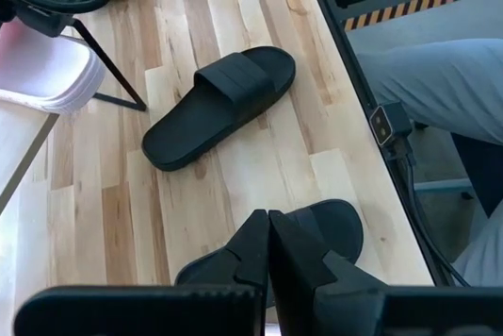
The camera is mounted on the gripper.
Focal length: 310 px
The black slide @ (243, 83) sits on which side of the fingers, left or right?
Left.

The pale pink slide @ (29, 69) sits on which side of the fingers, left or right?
Left.

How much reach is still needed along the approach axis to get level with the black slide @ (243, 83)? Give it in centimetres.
Approx. 33.9 centimetres.

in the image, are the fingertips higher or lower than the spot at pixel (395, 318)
Higher.

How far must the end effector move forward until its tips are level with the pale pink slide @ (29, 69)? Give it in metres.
Approx. 0.236 metres.

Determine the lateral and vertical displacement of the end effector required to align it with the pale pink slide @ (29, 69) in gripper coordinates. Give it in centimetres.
23.5 centimetres to the left, 4.9 centimetres up.

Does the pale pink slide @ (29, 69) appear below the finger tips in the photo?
No.

